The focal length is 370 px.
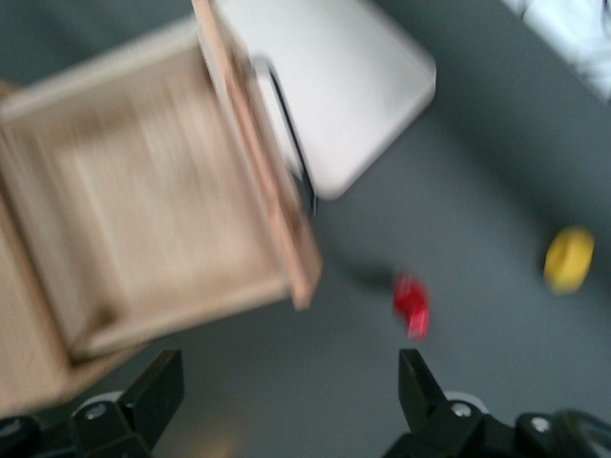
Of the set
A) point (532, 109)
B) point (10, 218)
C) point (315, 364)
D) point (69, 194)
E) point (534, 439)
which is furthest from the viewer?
point (315, 364)

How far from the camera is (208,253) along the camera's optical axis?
39.6cm

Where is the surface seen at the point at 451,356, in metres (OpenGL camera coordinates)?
(0.251, -0.226, -0.650)

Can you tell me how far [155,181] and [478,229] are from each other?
1.640 feet

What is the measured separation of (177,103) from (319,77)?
0.986ft

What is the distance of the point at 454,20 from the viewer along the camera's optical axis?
1.856 feet

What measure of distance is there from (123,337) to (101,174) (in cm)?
18.3

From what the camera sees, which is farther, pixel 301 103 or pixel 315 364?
pixel 315 364

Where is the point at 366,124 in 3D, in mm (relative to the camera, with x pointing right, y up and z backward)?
(93, 174, -608)

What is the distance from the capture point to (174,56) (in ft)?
1.129

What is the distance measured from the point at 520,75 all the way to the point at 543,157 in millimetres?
134

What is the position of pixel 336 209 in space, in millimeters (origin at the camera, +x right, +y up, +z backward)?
(46, 35, -638)

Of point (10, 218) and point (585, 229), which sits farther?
point (585, 229)

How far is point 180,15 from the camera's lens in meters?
0.621

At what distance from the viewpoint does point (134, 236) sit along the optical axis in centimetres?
41.2

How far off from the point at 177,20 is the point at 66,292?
48.6 cm

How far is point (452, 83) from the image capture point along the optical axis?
0.580m

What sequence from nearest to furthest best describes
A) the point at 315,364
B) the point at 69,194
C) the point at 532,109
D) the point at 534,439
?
the point at 534,439
the point at 69,194
the point at 532,109
the point at 315,364

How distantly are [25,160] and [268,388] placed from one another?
0.547 meters

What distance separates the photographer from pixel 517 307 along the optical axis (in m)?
0.622

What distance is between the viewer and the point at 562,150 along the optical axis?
0.576 meters

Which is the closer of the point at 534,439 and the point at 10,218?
the point at 534,439

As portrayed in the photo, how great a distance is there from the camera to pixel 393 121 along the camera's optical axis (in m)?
0.601
